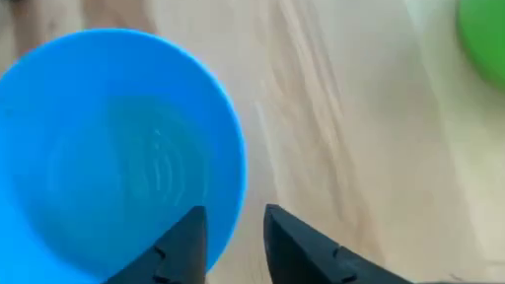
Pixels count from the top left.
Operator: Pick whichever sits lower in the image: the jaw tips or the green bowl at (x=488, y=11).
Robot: The jaw tips
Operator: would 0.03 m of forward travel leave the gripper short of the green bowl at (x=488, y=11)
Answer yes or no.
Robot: Yes
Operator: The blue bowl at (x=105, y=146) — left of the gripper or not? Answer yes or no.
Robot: Yes
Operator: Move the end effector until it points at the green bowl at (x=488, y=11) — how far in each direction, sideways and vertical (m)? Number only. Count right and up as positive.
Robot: [0.121, 0.071]
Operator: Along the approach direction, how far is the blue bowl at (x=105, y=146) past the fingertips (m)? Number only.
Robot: 0.062
